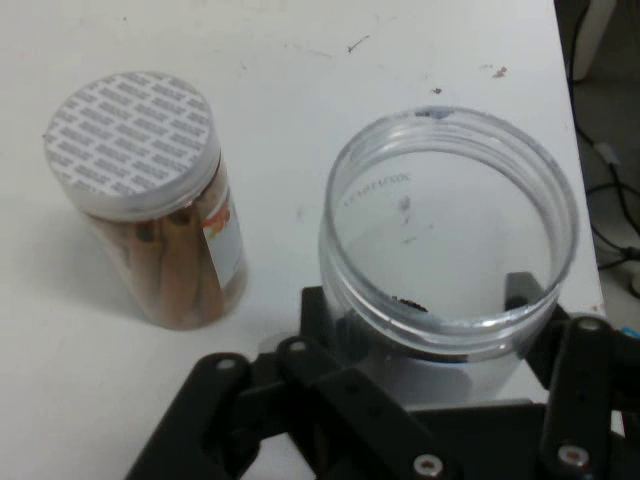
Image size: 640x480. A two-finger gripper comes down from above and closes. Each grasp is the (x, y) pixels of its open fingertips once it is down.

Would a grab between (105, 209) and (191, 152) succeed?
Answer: No

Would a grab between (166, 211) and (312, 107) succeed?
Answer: No

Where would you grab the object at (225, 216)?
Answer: [[46, 215], [245, 147]]

